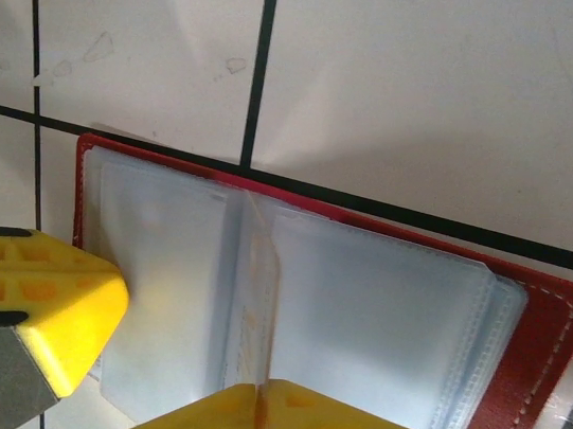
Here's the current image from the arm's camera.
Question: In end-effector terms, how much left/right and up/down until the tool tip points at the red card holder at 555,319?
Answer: right 66 mm / up 17 mm

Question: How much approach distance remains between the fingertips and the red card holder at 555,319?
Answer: 8 mm

